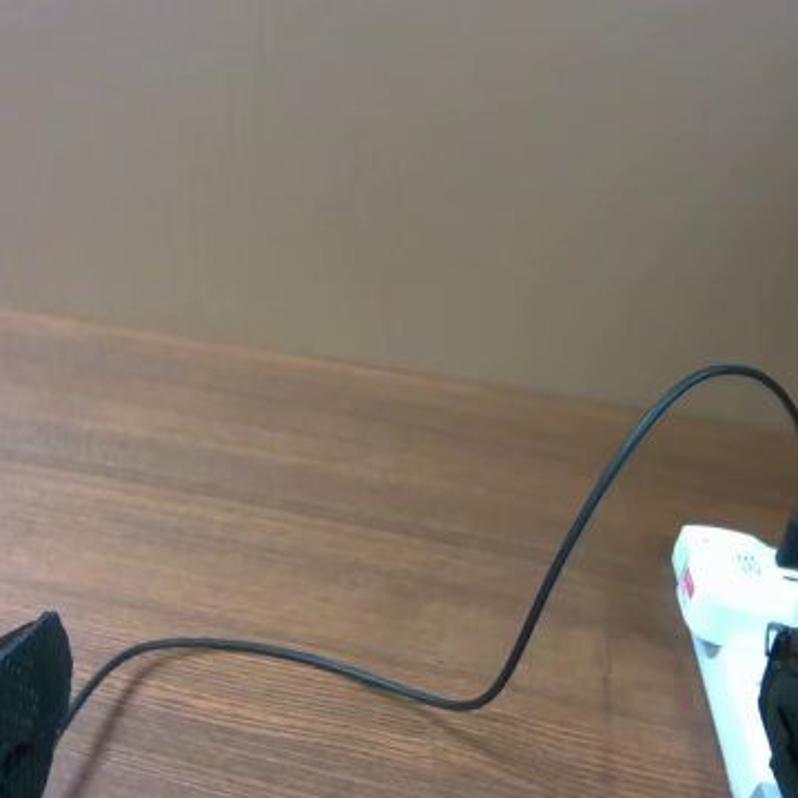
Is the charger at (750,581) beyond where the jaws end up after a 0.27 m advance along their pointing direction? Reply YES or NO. NO
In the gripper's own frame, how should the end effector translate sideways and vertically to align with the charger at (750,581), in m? 0.150 m to the right and 0.142 m down
